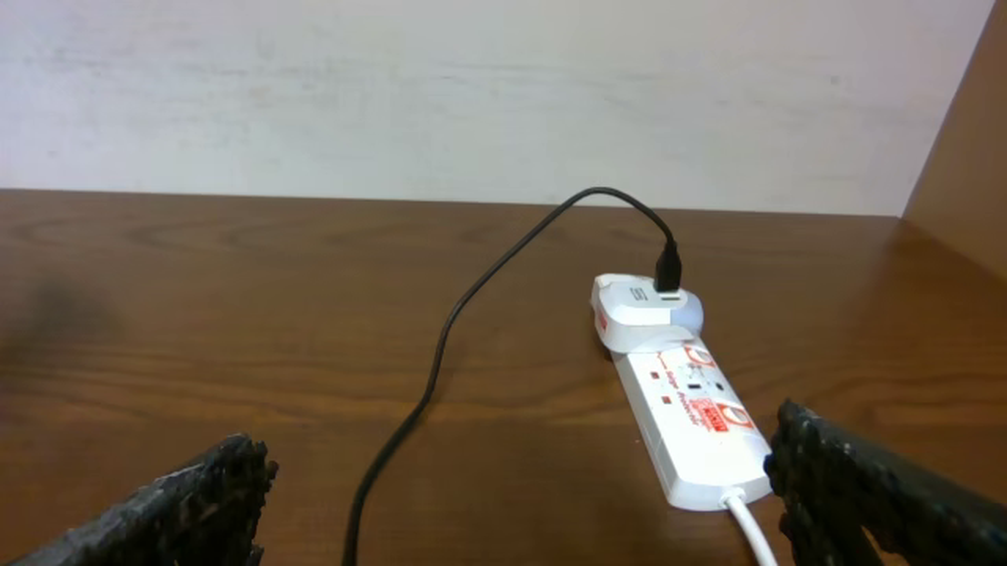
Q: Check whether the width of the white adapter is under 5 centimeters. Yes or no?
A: No.
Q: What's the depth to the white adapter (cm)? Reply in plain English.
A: The camera is 27.7 centimeters from the white adapter.
